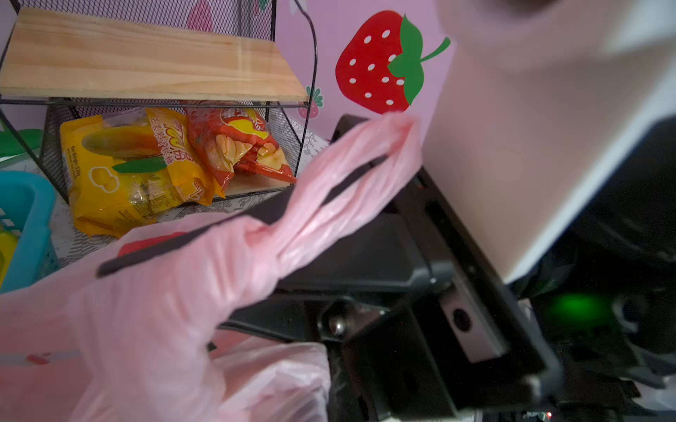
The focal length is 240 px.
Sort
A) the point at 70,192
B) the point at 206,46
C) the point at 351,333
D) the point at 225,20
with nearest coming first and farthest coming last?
1. the point at 351,333
2. the point at 70,192
3. the point at 206,46
4. the point at 225,20

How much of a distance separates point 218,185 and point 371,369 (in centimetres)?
31.4

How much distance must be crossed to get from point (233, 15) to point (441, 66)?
18.26 inches

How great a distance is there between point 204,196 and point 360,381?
0.320 metres

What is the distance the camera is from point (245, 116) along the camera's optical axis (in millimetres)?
323

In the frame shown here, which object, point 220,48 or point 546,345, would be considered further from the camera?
point 220,48

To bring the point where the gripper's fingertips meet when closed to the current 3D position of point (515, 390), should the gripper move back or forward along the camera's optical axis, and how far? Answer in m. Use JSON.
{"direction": "back", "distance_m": 0.038}

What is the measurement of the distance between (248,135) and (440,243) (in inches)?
11.95

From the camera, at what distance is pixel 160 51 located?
284 mm

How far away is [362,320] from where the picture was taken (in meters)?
0.079

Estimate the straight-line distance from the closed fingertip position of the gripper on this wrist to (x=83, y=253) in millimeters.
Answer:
360

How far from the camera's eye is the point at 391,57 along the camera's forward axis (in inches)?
17.91

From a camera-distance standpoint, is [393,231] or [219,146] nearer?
[393,231]

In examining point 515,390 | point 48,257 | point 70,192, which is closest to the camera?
point 515,390

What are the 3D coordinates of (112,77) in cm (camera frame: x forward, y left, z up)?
(23.8, 21.7, 13.6)

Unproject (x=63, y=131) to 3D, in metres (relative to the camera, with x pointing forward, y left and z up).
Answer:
(0.284, 0.319, 0.102)

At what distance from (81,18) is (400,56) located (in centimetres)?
46.1

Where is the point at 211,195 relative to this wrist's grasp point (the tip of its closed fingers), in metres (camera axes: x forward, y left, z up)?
(0.239, 0.164, 0.084)

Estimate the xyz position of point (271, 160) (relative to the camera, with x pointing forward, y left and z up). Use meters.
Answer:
(0.357, 0.086, 0.086)

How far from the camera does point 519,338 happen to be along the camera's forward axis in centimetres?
6.0

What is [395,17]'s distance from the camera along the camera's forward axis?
1.369 feet

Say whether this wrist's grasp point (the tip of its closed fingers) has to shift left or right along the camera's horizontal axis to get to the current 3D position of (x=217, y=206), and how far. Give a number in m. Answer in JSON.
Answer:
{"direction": "left", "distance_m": 0.177}

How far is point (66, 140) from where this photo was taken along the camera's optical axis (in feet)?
0.916

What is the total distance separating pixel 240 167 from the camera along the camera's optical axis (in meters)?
0.337

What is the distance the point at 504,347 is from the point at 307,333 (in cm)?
6.1

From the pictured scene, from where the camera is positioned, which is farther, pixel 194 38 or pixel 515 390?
pixel 194 38

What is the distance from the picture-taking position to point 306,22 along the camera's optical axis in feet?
1.631
